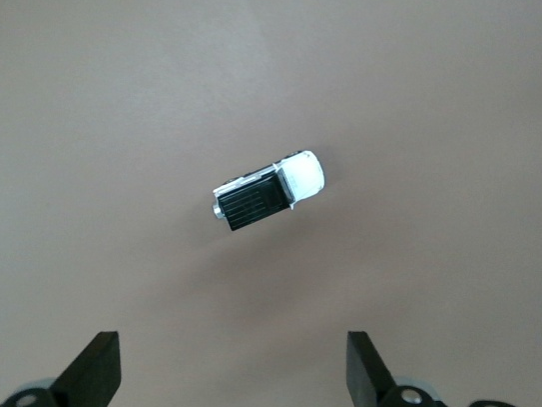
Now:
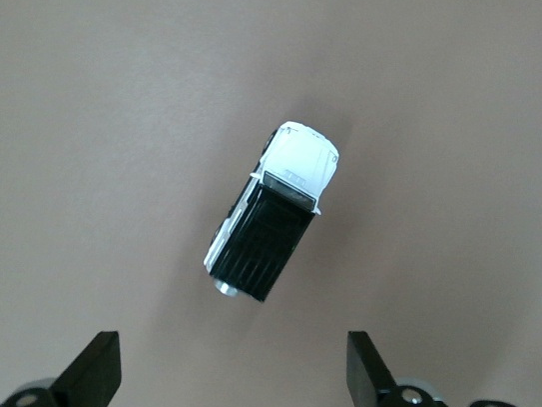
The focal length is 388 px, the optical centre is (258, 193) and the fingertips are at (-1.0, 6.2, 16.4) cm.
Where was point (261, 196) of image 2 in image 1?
[271, 178]
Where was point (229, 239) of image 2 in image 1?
[238, 188]
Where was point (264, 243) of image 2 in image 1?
[255, 202]
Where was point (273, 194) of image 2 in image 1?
[278, 182]
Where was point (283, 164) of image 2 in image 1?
[292, 171]
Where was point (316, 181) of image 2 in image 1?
[302, 192]
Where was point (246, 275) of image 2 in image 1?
[233, 211]
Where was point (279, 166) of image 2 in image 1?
[290, 171]
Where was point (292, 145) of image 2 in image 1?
[304, 165]
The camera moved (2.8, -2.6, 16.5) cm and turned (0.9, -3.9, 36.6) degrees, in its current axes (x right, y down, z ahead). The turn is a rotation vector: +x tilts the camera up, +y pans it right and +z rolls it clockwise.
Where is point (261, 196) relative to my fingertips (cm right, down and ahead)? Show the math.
Match in image 1: (271, 178)
Lens distortion: small
Corrected for the turn = (271, 178) rotated by (-0.9, 3.9, -36.6) degrees = (286, 171)
Parallax in x = 286 - 261 = 25 px
Pixels from centre = 286 - 258 = 28 px
Depth = (focal length * move right - pixels from centre * move ahead) / parallax = (388 * 2.8 - 28 * 16.5) / 25 = (1086.4 - 462) / 25 = 624.4 / 25 = 25.0 cm
Right of the camera = (x - centre x) * depth / focal length = (261 - 258) * 25.0 / 388 = 0.2 cm
Down from the camera = (y - centre y) * depth / focal length = (196 - 193) * 25.0 / 388 = 0.2 cm
From the fingertips = (right, down, depth) - fingertips = (0.2, 0.2, 25.0) - (-1.0, 6.2, 16.4) = (1.2, -6.0, 8.6) cm
Between the fingers? no
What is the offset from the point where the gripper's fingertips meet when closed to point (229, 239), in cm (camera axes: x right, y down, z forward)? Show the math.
Match in image 1: (238, 188)
Lens distortion: small
Corrected for the turn = (238, 188) rotated by (-0.9, 3.9, -36.6) degrees = (266, 198)
Parallax in y = 198 - 239 = -41 px
Pixels from centre = 198 - 193 = 5 px
Depth = (focal length * move down - pixels from centre * move ahead) / parallax = (388 * (-2.6) - 5 * 16.5) / (-41) = (-1008.8 - 82.5) / (-41) = -1091.3 / (-41) = 26.6 cm
Right of the camera = (x - centre x) * depth / focal length = (229 - 258) * 26.6 / 388 = -2.0 cm
Down from the camera = (y - centre y) * depth / focal length = (239 - 193) * 26.6 / 388 = 3.2 cm
From the fingertips = (right, down, depth) - fingertips = (-2.0, 3.2, 26.6) - (-1.0, 6.2, 16.4) = (-1.0, -3.0, 10.2) cm
Between the fingers? no
